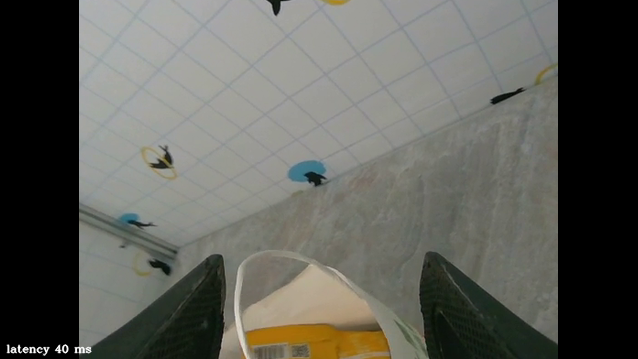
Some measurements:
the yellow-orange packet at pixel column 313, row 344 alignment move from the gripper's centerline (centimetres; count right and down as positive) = -1, 22
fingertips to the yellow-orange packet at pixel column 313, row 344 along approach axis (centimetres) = 13
